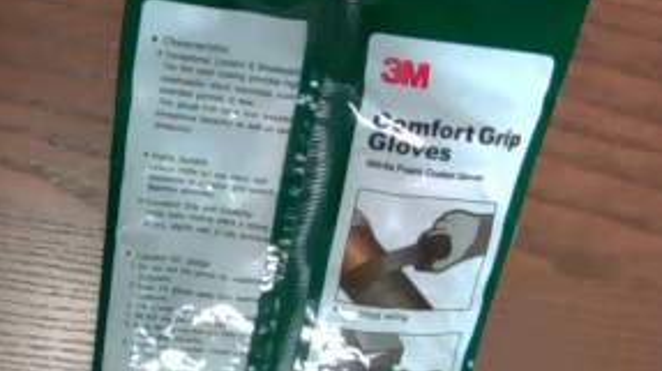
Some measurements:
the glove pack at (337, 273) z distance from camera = 25.2 centimeters.
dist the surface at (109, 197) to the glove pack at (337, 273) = 7.9 centimeters.
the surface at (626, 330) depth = 29.6 centimeters.
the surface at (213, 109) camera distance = 23.6 centimeters.
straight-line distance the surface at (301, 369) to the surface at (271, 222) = 5.4 centimeters.
